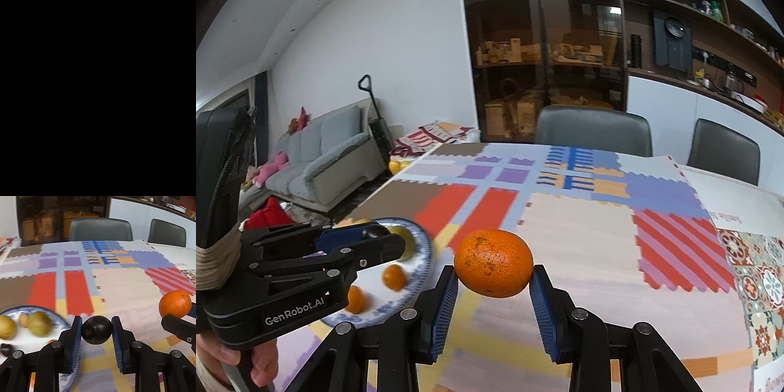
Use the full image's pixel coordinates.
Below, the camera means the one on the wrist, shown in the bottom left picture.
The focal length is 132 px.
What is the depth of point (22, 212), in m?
0.942
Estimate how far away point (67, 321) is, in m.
0.266
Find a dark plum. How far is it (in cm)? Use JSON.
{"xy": [97, 330], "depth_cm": 10.4}
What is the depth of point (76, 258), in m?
0.477
